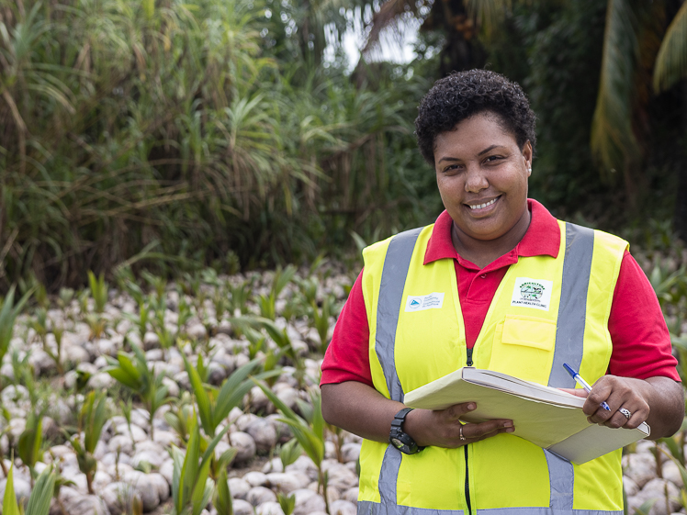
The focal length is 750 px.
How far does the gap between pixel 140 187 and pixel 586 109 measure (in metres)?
5.81

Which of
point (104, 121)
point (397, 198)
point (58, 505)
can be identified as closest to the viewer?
point (58, 505)

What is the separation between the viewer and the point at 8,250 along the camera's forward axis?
429 cm

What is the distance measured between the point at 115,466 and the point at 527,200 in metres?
1.52

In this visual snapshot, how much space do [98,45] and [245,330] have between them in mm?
2716

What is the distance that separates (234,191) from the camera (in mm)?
5206

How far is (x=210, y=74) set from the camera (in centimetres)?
511

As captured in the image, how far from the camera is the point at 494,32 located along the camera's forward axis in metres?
8.25

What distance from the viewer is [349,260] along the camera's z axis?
559cm

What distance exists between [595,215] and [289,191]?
5.27 m

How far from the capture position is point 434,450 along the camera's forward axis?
3.65 ft

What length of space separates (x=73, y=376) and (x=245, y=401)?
0.75 m

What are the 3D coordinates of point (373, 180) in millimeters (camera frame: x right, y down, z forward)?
(250, -653, 6392)

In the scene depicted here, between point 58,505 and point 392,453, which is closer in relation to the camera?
point 392,453

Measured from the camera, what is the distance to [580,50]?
8.23 meters

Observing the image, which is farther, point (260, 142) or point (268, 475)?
point (260, 142)

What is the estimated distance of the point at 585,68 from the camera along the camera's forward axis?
331 inches

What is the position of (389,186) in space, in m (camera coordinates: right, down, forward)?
(0.41, -0.64, 6.80)

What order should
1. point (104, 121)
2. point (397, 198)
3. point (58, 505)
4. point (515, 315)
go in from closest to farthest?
point (515, 315) → point (58, 505) → point (104, 121) → point (397, 198)

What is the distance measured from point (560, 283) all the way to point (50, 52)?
432 centimetres

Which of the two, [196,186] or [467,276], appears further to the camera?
[196,186]

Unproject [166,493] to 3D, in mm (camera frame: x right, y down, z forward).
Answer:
(-519, 694, 2158)

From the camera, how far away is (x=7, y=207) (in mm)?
4198
